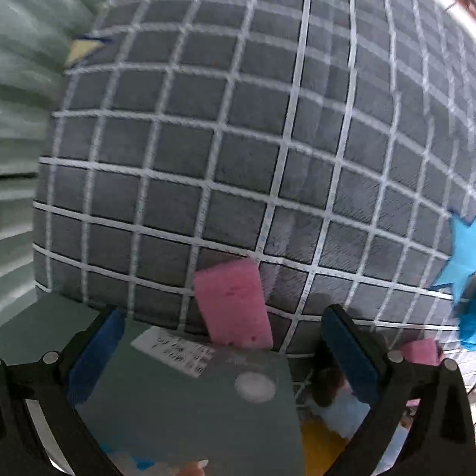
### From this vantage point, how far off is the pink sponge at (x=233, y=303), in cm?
17.2 cm

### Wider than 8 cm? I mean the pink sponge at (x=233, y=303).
No

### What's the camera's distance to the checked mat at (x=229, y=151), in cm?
15.6 cm

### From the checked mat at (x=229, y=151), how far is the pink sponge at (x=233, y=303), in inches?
4.3 in

